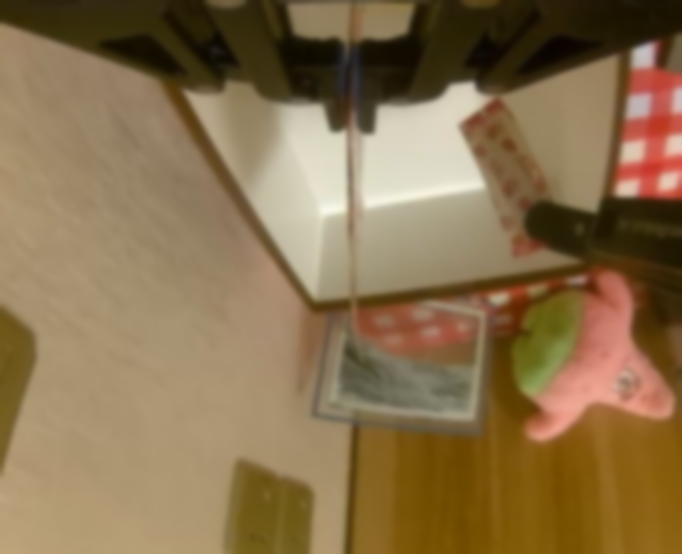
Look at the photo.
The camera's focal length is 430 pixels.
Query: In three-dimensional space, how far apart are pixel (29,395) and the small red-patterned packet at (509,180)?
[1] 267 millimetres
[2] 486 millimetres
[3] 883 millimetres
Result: 1
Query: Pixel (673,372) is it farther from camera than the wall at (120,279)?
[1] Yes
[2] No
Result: 1
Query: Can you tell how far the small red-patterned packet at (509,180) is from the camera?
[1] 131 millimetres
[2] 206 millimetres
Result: 2
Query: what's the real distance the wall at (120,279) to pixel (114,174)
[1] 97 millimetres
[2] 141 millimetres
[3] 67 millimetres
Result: 3
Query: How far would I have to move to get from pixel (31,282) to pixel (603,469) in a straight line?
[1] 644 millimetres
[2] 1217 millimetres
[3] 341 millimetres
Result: 1
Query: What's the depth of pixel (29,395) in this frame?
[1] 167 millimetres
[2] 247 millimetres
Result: 1
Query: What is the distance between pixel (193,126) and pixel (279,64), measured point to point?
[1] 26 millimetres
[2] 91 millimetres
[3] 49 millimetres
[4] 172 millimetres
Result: 4
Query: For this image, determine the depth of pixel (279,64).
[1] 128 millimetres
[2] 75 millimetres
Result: 2
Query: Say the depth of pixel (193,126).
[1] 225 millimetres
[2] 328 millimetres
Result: 1
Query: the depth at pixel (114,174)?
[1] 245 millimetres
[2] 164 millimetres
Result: 1
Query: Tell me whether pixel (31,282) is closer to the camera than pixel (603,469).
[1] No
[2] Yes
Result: 2
